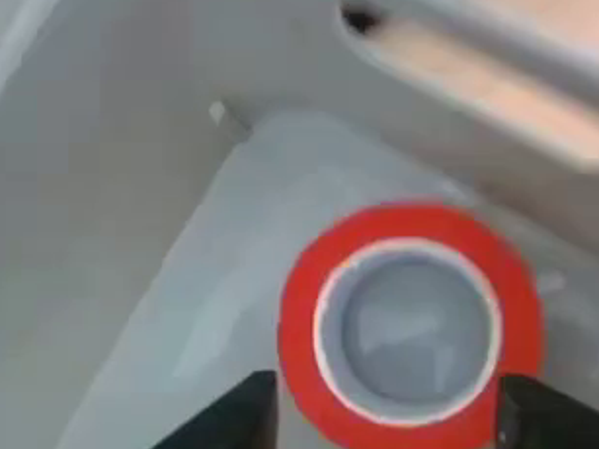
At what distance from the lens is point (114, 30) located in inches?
4.86

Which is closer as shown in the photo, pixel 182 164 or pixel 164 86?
pixel 164 86

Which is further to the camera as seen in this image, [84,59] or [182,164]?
[182,164]

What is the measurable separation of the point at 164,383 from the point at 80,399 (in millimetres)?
26

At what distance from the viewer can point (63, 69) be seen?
0.393 feet

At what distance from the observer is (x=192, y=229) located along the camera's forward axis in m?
0.180

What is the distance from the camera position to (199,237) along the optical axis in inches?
7.04

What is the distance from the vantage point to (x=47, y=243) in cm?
13.9

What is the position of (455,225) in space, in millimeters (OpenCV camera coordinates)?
(33, 0, 133)

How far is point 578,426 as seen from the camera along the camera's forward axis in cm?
7.9

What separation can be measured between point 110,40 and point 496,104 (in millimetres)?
97

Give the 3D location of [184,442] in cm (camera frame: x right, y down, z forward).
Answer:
(-1.4, 2.7, 7.7)

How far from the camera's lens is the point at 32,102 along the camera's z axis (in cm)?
11.9

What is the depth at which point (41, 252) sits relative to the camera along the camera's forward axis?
0.139 meters

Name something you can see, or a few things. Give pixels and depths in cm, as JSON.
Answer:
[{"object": "red tape roll", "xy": [410, 330], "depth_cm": 14.3}]

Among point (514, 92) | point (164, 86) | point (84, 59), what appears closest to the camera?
point (84, 59)

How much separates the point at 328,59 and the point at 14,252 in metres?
0.078

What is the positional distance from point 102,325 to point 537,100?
0.129 meters
